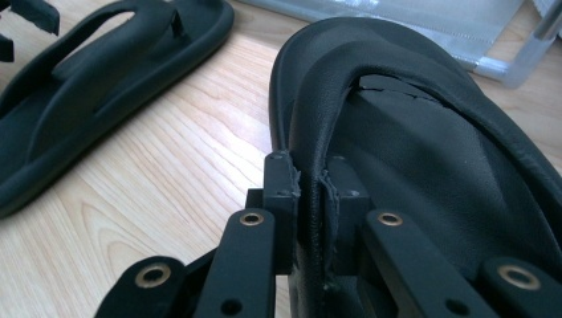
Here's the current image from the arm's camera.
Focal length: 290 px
Tell me: the spot at (x=222, y=66) or the spot at (x=400, y=192), which is nearer the camera?
Checking the spot at (x=222, y=66) against the spot at (x=400, y=192), the one with less depth is the spot at (x=400, y=192).
What's the spatial distance between the spot at (x=488, y=147) and the spot at (x=245, y=35)?
Measured point to point, the spot at (x=488, y=147) and the spot at (x=245, y=35) are 22.6 cm apart.
Can you tell how far the spot at (x=231, y=133) is from the camera?
The estimated depth of the spot at (x=231, y=133) from the camera is 21.7 cm.
Is the spot at (x=488, y=147) or is the spot at (x=257, y=49) the farther one from the camera?
For the spot at (x=488, y=147) versus the spot at (x=257, y=49), the deeper object is the spot at (x=257, y=49).
